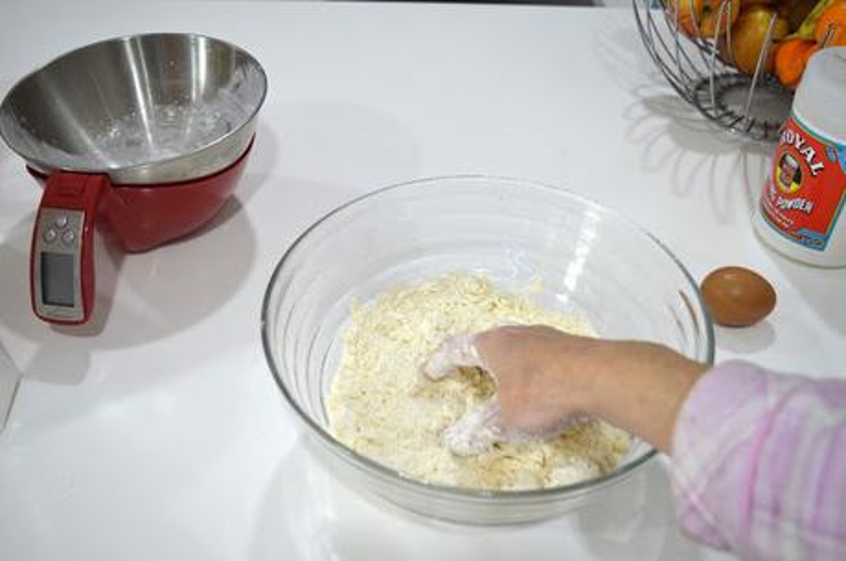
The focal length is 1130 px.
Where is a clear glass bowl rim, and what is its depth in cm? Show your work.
Location: (449, 488)
Endpoints: (262, 341), (710, 359)
Apparent size = sqrt((710 - 262)**2 + (359 - 341)**2) = 448 px
True size ~ 24.5 cm
Distance = focal length * true size / apparent size = 1130 * 24.5 / 448 = 61.8 cm
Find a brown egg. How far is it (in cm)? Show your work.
Location: (738, 297)
Endpoints: (703, 287), (775, 304)
Apparent size = sqrt((775 - 703)**2 + (304 - 287)**2) = 74 px
True size ~ 5.3 cm
Distance = focal length * true size / apparent size = 1130 * 5.3 / 74 = 80.9 cm
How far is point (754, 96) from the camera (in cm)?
106.6
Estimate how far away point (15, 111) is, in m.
0.84
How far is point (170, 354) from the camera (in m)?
0.80
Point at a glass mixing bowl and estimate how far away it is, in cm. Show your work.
Location: (486, 247)
Endpoints: (262, 332), (692, 280)
Apparent size = sqrt((692 - 262)**2 + (332 - 280)**2) = 433 px
True size ~ 31.3 cm
Distance = focal length * true size / apparent size = 1130 * 31.3 / 433 = 81.7 cm
